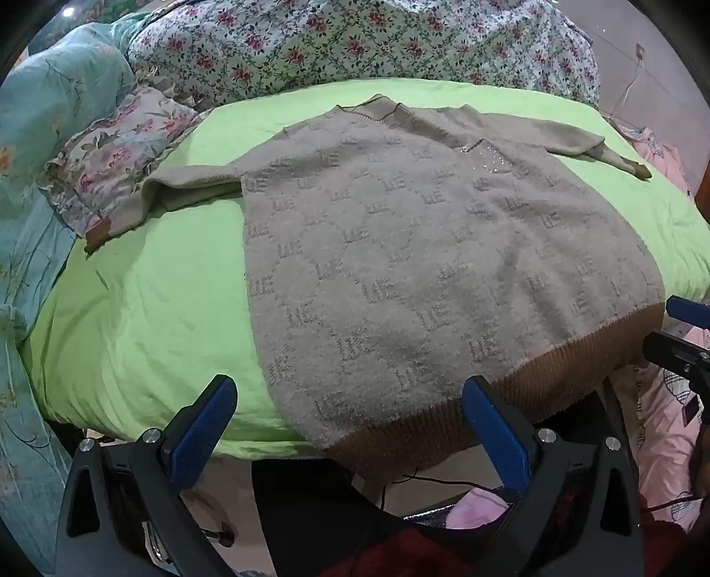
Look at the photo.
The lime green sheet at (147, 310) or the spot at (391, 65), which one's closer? the lime green sheet at (147, 310)
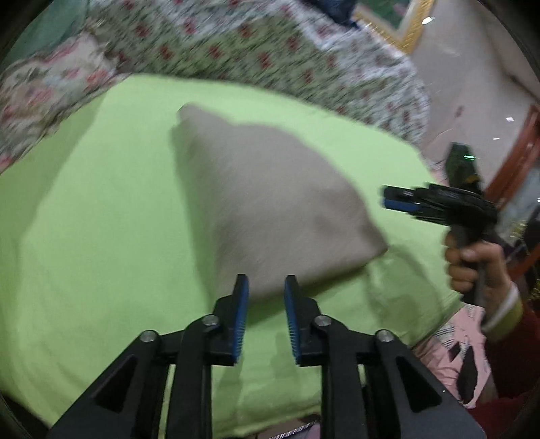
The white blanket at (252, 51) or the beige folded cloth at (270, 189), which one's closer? the beige folded cloth
